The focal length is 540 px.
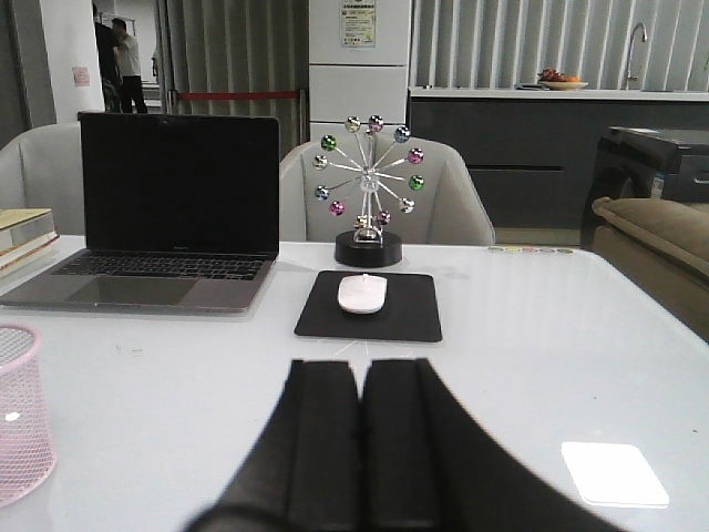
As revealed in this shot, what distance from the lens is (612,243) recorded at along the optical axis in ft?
5.192

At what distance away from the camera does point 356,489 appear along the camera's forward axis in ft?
0.261

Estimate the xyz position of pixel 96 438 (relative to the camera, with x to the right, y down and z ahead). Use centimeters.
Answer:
(-19.9, 14.5, 43.2)

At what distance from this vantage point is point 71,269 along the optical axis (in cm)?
75.5

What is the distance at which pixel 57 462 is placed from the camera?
1.323ft

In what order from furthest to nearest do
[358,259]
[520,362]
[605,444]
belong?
[358,259], [520,362], [605,444]

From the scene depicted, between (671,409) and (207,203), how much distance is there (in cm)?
64.4

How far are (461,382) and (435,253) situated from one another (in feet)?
1.254

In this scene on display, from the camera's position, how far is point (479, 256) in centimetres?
86.5

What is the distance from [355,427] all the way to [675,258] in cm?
141.8

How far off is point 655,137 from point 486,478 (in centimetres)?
204.3

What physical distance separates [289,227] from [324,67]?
2.399 meters

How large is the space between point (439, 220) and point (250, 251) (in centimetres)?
37.8

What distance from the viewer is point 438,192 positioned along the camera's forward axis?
3.407 ft

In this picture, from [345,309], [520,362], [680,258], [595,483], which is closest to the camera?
[595,483]

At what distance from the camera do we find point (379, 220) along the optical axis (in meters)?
0.832

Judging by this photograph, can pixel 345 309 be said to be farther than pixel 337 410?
Yes

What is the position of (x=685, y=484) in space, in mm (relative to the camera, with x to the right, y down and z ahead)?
(238, 165, 392)

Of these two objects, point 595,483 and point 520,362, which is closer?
point 595,483

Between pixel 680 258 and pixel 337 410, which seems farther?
pixel 680 258

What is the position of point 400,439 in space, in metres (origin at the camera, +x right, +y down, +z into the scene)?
(0.008, 0.032, 0.093)

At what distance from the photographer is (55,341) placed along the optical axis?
1.897ft

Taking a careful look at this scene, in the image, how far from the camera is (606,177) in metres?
2.047
